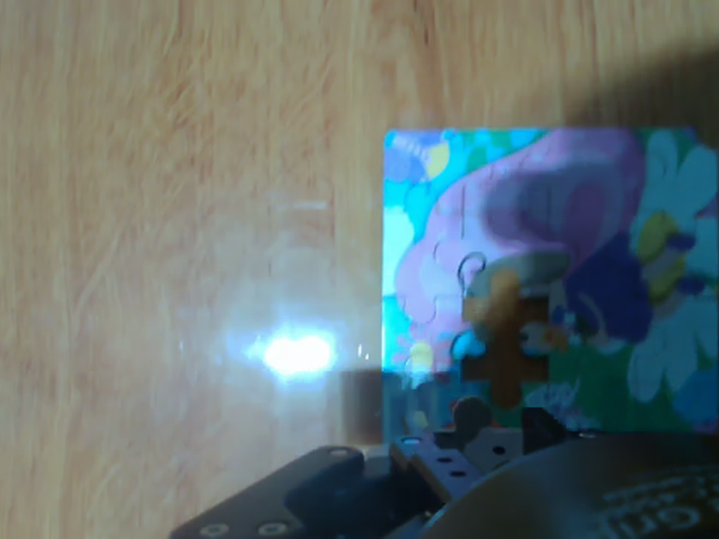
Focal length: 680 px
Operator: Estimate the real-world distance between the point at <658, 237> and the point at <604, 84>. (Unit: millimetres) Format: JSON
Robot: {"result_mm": 60}
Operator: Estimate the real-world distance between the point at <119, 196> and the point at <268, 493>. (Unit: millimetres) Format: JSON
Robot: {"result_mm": 175}
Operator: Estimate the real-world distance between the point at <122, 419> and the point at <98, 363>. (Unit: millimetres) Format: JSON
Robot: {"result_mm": 23}
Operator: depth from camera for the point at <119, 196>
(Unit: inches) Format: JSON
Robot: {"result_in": 10.2}
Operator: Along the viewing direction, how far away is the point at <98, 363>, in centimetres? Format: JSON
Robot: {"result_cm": 25.8}
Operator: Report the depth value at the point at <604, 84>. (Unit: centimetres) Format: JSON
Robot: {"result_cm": 25.1}
